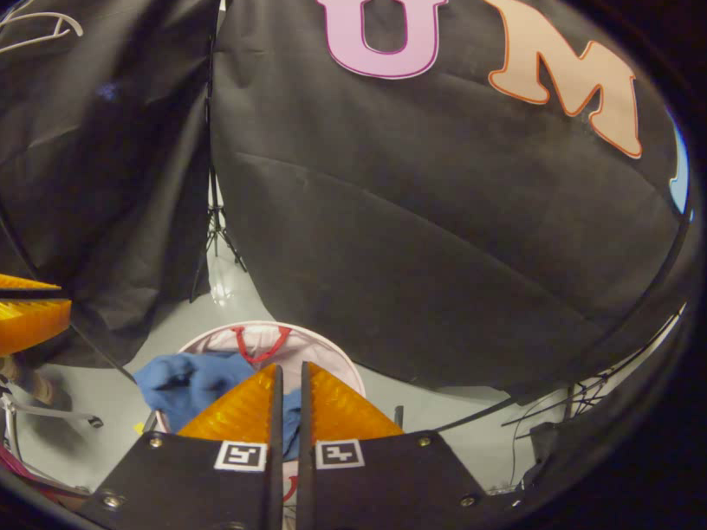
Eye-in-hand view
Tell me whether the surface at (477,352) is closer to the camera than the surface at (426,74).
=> No.
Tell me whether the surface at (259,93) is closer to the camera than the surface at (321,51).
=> No.
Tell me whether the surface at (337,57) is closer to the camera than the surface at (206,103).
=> Yes.
